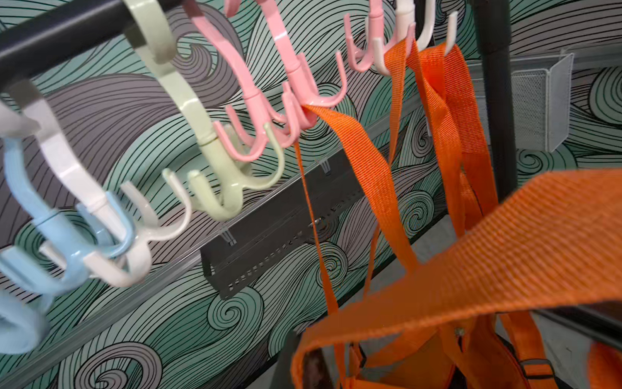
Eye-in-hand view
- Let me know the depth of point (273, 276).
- Estimated at 0.707 m.
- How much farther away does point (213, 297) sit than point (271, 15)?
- The gap is 0.477 m.
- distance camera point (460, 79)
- Estimated at 0.235 m.
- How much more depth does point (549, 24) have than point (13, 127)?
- Estimated 0.386 m.
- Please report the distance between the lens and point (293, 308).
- I'd say 0.762 m.
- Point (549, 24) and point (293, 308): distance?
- ~0.824 m
